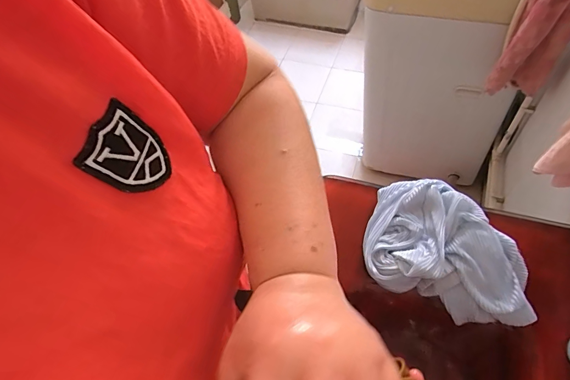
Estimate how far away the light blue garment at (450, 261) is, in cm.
58.3
